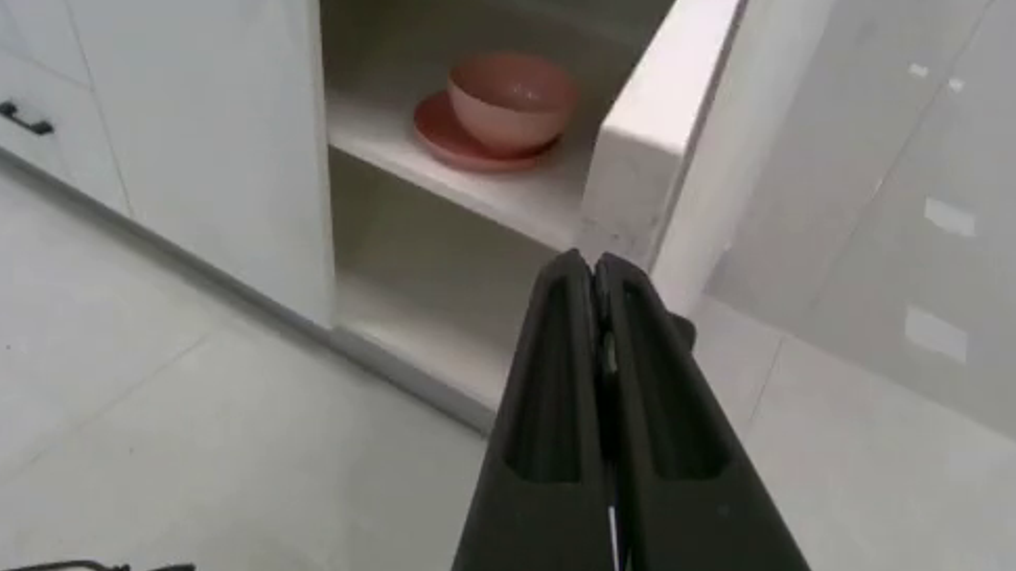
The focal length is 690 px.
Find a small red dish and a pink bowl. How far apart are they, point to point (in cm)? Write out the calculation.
Small red dish: pixel (444, 134), depth ≈ 74.8 cm
Pink bowl: pixel (502, 122), depth ≈ 70.9 cm
Gap across the image ≈ 6.7 cm
Depth gap = 74.8 - 70.9 = 3.9 cm
Distance = √(gap across the image² + depth gap²) = √(6.7² + 3.9²) = 7.8 cm
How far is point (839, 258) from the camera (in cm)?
121.4
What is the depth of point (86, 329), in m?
1.002
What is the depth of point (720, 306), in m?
1.242
